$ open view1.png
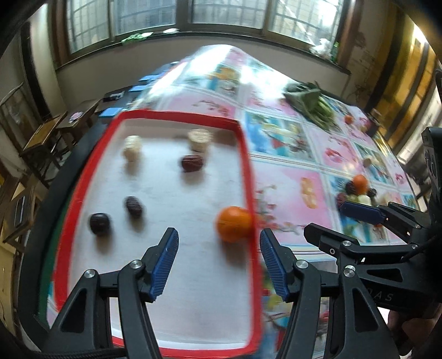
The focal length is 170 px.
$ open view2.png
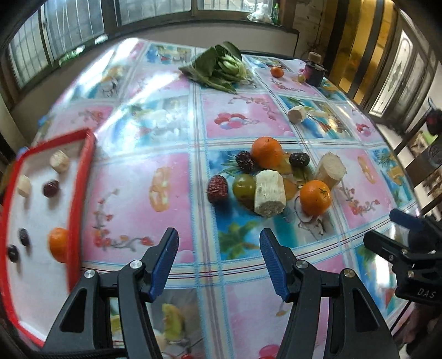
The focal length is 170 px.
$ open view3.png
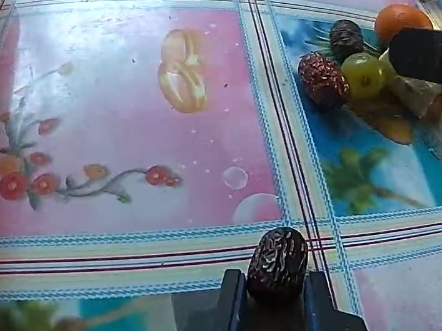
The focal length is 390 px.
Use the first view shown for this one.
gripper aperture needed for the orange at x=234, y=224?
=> 4 cm.
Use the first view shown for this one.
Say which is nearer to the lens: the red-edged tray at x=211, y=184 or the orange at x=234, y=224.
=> The orange.
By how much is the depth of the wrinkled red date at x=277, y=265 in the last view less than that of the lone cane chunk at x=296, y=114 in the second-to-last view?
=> 10 cm.
